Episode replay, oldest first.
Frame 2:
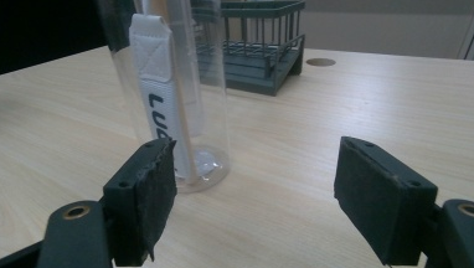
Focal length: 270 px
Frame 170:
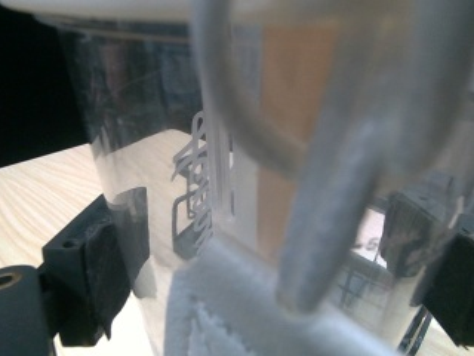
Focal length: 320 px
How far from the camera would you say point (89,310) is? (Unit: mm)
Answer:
68 mm
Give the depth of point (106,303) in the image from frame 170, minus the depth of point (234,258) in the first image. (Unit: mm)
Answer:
-88 mm
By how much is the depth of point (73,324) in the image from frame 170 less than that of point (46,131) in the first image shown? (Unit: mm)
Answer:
241 mm
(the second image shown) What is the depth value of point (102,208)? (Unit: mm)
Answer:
83 mm
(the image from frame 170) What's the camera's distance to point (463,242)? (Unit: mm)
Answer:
72 mm
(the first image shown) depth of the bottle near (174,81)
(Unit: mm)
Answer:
142 mm
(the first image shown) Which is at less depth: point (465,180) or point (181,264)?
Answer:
point (181,264)
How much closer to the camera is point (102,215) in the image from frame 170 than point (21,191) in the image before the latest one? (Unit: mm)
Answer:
140 mm
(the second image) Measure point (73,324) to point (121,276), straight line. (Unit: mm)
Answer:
15 mm
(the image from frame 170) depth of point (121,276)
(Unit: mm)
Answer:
81 mm
